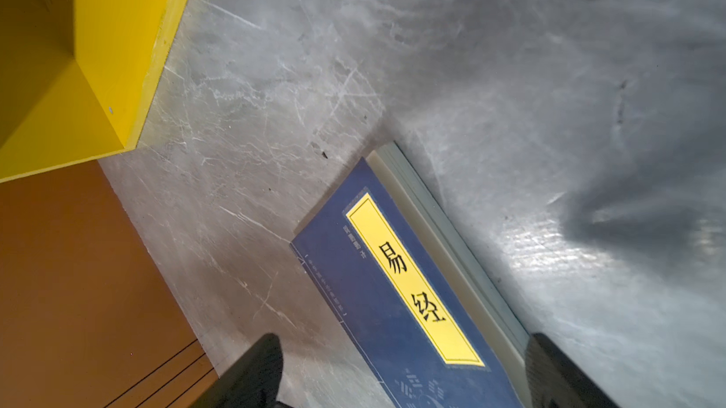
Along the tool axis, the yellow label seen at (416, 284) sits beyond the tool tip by 4.7cm.
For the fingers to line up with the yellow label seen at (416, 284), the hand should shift 0.9cm to the right.
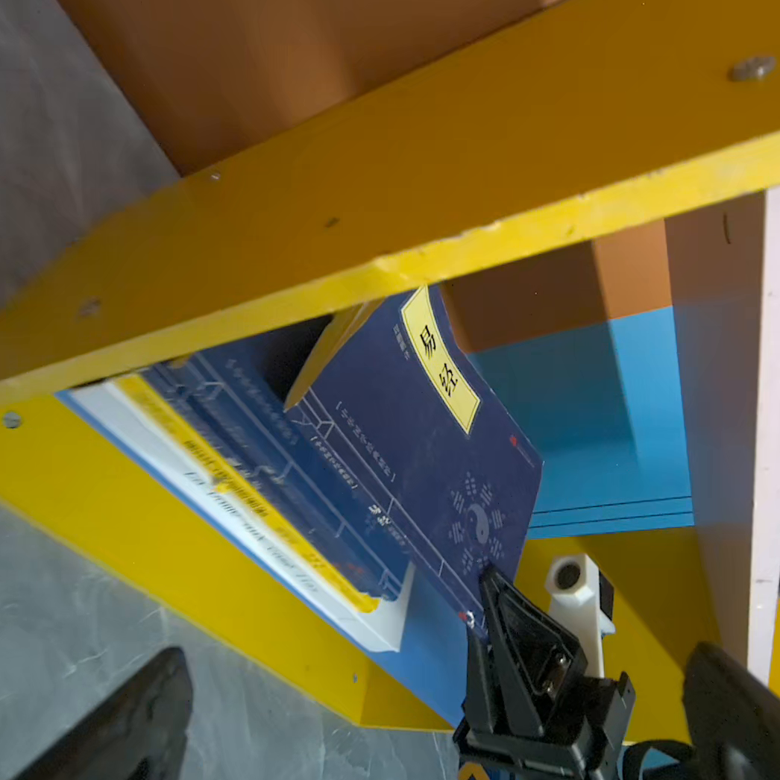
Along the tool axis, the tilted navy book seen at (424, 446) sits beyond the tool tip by 16.6cm.
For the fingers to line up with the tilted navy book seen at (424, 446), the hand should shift 0.6cm to the left.
